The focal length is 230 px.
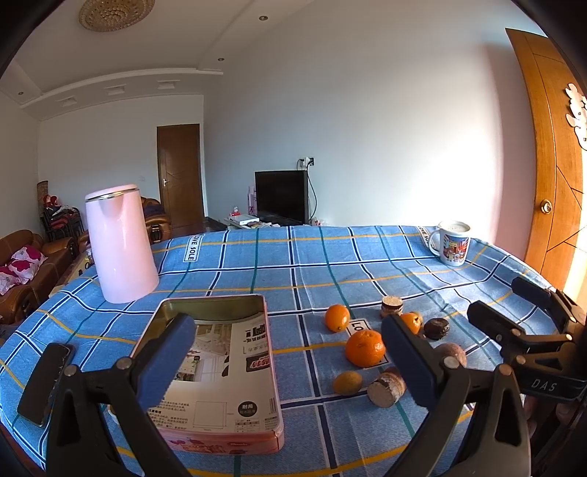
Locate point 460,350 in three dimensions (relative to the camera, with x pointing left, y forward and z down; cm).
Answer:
(-18.3, 16.6, 10.5)

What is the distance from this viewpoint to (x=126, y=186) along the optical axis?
1.024 ft

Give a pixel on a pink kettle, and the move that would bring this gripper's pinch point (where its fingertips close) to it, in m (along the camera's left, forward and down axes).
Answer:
(119,243), offset (0.300, 0.191, -0.048)

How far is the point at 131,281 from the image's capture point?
346 millimetres

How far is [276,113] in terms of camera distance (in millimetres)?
1989

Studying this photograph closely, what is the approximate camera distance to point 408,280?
1.314 ft

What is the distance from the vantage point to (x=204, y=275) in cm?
44.7

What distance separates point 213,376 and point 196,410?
0.05 metres

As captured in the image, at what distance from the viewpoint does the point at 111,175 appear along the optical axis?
9.525 feet

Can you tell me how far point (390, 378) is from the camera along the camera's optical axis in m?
0.17

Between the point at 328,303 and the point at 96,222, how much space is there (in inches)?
16.93

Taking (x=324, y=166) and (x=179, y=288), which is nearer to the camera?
(x=179, y=288)

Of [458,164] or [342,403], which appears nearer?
[342,403]

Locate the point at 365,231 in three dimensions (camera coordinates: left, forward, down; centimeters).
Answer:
(-20.1, 55.2, -5.1)

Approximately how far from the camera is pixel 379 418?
0.15 metres

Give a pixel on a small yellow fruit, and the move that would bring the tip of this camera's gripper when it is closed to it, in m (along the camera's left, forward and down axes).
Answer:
[347,382], offset (-0.058, 0.054, 0.091)

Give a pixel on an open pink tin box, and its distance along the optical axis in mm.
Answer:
[219, 367], 226 mm

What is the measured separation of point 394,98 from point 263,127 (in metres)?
1.55

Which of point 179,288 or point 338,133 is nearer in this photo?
point 179,288

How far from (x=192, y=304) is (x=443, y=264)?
0.56 metres

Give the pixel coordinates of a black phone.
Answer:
(46, 382)

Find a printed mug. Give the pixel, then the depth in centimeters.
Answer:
[453,247], 43.8 centimeters

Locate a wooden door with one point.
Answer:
(550, 165)
